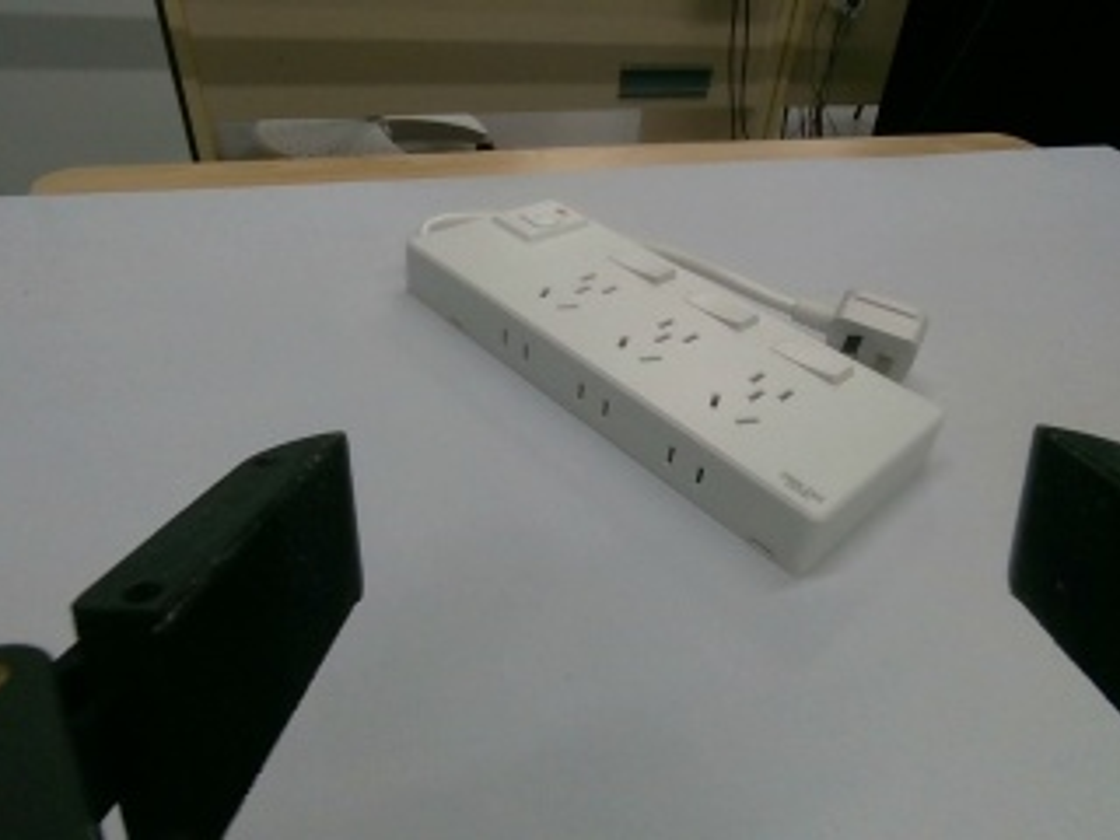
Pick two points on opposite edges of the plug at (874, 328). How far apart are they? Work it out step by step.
Actual size ≈ 3.4 cm
Edges: (836, 309), (915, 349)
Size in the image = √((915 − 836)² + (349 − 309)²) = 89 px
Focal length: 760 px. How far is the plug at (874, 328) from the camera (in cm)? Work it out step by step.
Depth = focal length × actual size / size in the image = 760 × 3.4 / 89 = 29.0 cm
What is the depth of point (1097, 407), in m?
0.33
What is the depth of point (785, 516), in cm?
22.7
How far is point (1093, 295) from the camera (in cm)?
41.5
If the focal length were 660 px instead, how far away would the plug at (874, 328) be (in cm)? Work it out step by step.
Depth = focal length × actual size / size in the image = 660 × 3.4 / 89 = 25.2 cm
